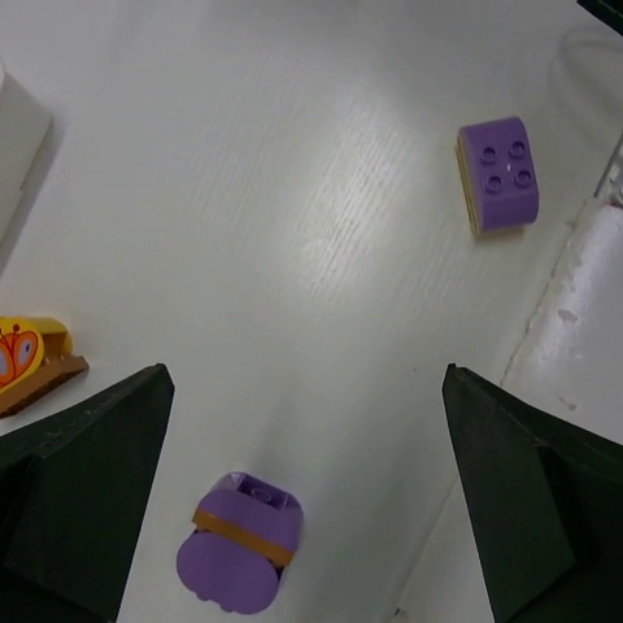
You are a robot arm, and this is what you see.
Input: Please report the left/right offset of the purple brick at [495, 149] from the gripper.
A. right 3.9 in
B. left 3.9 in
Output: A.
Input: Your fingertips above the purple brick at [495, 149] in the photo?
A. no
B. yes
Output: A.
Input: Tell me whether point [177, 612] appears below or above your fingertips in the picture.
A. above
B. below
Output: B.
